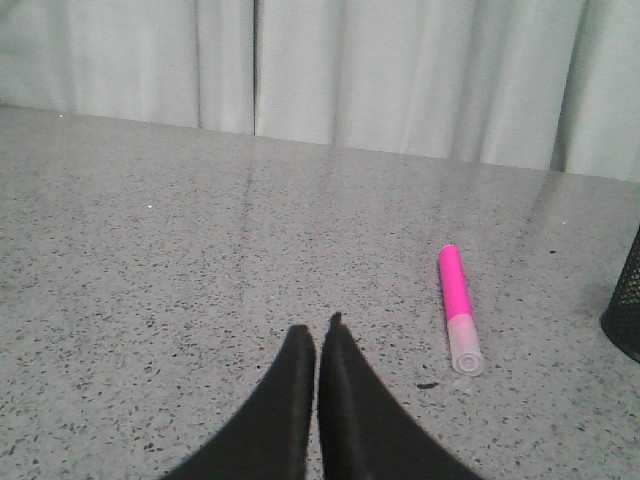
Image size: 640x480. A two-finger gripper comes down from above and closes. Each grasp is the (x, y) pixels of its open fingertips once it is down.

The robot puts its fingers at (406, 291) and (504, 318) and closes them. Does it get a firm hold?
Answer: Yes

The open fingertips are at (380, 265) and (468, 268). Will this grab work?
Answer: No

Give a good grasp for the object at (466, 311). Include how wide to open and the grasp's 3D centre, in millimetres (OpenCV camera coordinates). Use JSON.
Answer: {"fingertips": [[424, 299], [483, 310]], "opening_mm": 36, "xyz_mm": [83, 53, 309]}

